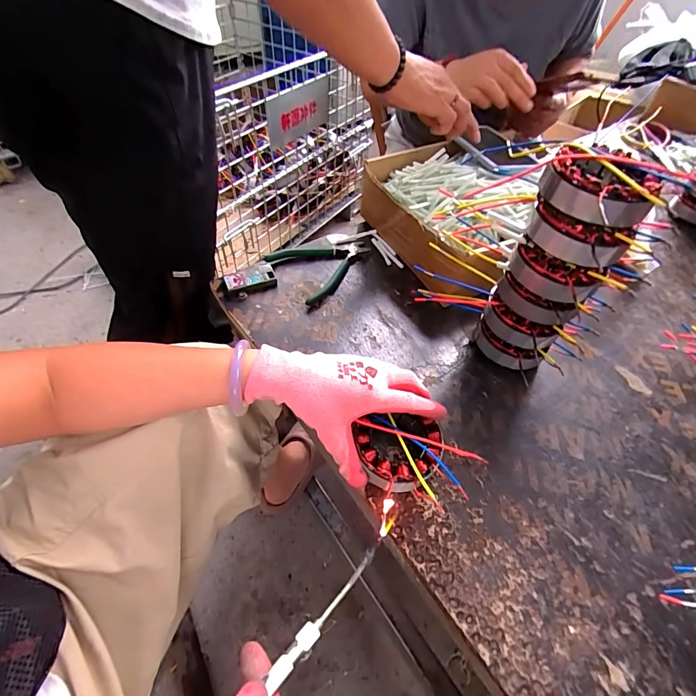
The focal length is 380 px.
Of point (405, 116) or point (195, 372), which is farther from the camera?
point (405, 116)

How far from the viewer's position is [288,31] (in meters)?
1.224

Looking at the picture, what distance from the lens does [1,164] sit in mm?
1574

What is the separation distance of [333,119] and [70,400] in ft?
4.012

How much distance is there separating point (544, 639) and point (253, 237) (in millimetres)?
1160

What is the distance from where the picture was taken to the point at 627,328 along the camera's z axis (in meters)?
0.531

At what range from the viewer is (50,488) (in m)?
0.346

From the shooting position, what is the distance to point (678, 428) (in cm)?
43.7

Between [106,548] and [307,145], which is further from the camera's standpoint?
[307,145]

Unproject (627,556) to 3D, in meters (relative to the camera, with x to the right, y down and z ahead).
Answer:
(0.255, 0.190, 0.349)

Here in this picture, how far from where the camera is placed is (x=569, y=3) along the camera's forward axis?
2.202 feet

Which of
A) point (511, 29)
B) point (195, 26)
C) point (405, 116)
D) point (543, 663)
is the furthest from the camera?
point (405, 116)

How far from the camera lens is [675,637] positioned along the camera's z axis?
314mm

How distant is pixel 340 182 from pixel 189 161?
0.954 m

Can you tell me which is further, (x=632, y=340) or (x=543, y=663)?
(x=632, y=340)

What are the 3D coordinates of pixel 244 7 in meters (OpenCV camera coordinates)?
(-0.361, -1.191, 1.343)

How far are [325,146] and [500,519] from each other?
4.046 ft

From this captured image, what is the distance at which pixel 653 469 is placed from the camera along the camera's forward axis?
40.3 cm

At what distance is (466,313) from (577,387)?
160mm

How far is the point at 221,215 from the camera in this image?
962mm

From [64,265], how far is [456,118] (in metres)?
1.454

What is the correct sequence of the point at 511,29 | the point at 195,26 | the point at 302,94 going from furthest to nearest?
the point at 302,94 → the point at 511,29 → the point at 195,26

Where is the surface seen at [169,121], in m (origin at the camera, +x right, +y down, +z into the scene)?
(-0.206, -0.262, 0.443)
